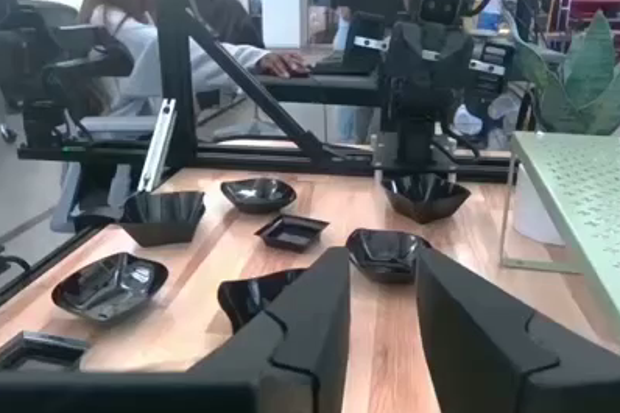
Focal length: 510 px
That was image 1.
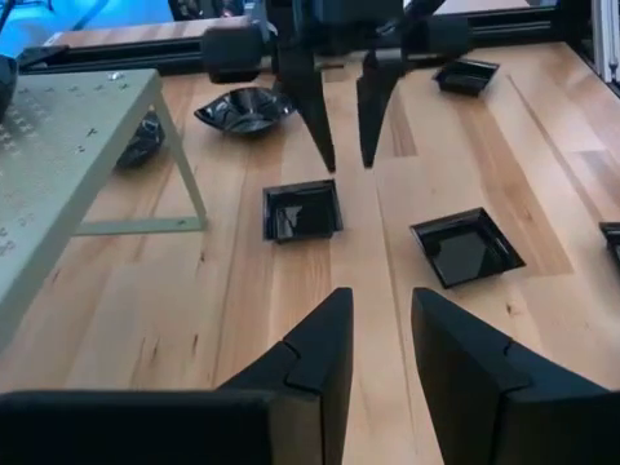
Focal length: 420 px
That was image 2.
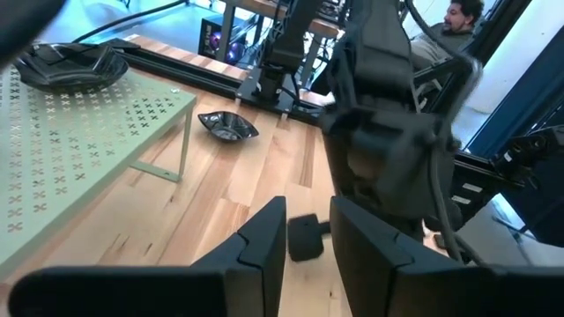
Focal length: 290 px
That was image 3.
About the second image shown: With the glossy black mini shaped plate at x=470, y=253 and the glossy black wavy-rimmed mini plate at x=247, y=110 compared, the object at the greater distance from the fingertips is the glossy black wavy-rimmed mini plate.
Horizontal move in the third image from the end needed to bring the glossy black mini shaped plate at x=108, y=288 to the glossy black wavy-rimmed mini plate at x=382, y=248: right.
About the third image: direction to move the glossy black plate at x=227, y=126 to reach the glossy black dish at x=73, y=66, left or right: left
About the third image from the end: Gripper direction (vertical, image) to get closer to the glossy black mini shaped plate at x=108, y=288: down.
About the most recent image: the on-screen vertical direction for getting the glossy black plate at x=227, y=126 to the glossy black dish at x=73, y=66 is up
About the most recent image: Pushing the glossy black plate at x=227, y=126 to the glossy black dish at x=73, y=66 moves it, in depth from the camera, closer
